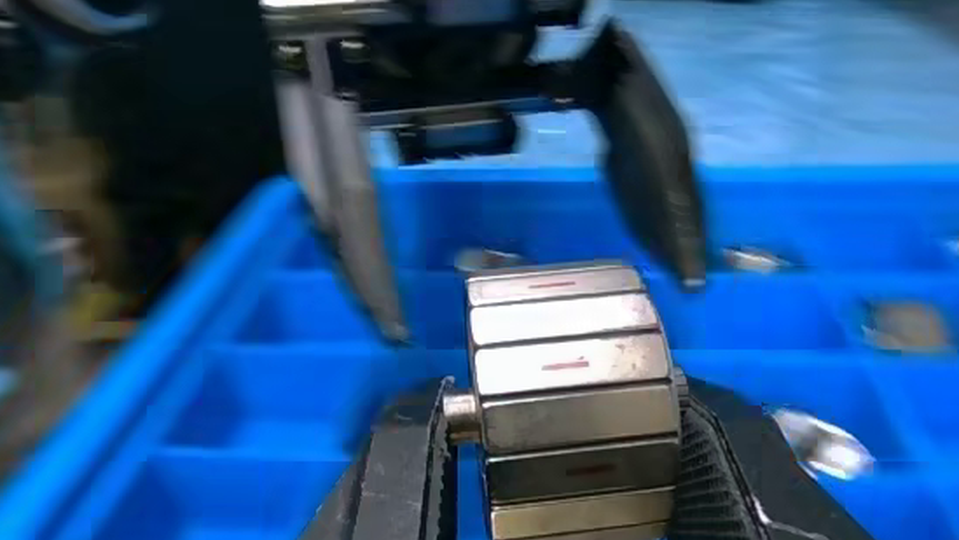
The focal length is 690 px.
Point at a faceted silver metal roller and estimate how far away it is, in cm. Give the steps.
Position in the image: (573, 401)
Edge pixels: (448, 420), (686, 394)
Size in the image = √((686 − 448)² + (420 − 394)²) = 239 px
True size ≈ 3.0 cm
Depth = focal length × true size / size in the image = 690 × 3.0 / 239 = 8.7 cm
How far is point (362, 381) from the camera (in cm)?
23.3
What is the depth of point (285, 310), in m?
0.258
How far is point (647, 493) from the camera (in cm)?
8.7
